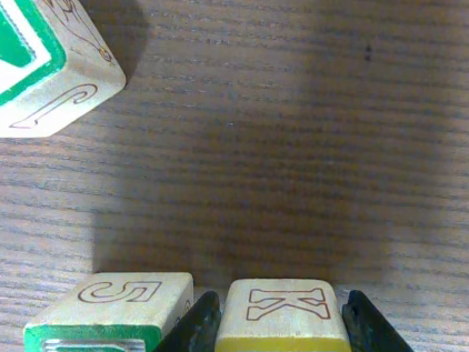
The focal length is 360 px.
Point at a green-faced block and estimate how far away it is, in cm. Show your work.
Location: (108, 328)
Edges: (23, 329), (170, 329)
Span in the image = 170 - 23 = 147 px
Physical span ~ 3.1 cm
Depth = focal length * physical span / span in the image = 360 * 3.1 / 147 = 7.6 cm
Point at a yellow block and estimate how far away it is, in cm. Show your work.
Location: (282, 333)
Edges: (217, 332), (346, 332)
Span in the image = 346 - 217 = 129 px
Physical span ~ 2.7 cm
Depth = focal length * physical span / span in the image = 360 * 2.7 / 129 = 7.5 cm
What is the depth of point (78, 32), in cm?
8.1
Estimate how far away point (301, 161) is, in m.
0.10
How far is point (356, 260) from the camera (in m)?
0.11
